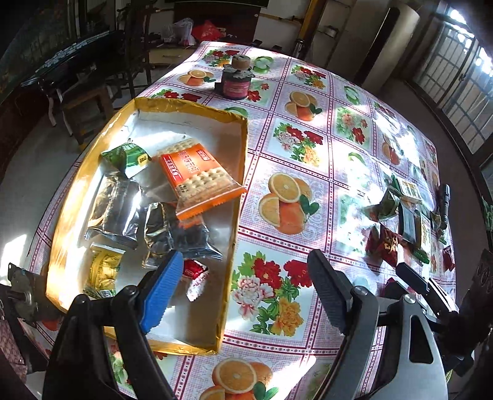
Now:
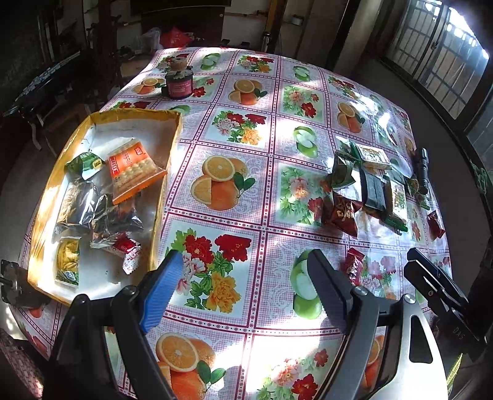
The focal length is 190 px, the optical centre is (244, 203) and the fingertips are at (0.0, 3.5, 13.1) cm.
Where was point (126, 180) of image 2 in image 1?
[197, 192]
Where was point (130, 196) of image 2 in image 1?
[200, 212]
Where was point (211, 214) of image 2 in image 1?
[280, 237]
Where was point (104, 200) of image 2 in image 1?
[160, 209]
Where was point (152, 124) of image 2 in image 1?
[211, 124]
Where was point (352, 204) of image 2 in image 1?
[397, 238]
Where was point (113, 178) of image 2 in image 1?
[176, 185]
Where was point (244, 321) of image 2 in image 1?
[303, 343]
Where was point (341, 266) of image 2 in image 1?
[380, 293]
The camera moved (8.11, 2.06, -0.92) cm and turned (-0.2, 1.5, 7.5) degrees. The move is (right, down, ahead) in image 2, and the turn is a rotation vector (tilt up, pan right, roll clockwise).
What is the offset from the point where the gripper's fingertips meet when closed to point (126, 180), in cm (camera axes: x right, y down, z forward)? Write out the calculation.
Same point in image 1: (197, 192)
Lens distortion: too large to triangulate
Depth by eye: about 18.0 cm
Right of the camera: about -13.1 cm
Down from the camera: about -2.5 cm
Offset = (right, down, depth) - fingertips = (-13.1, -2.5, 18.0) - (0.0, 3.5, 13.1) = (-13.1, -6.0, 4.9) cm
Between the fingers? no
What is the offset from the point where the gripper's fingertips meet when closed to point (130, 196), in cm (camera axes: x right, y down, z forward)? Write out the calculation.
Same point in image 1: (200, 212)
Lens distortion: too large to triangulate
Depth by eye: about 18.5 cm
Right of the camera: about -12.7 cm
Down from the camera: about -0.7 cm
Offset = (right, down, depth) - fingertips = (-12.7, -0.7, 18.5) - (0.0, 3.5, 13.1) = (-12.7, -4.2, 5.4) cm
Between the fingers? no
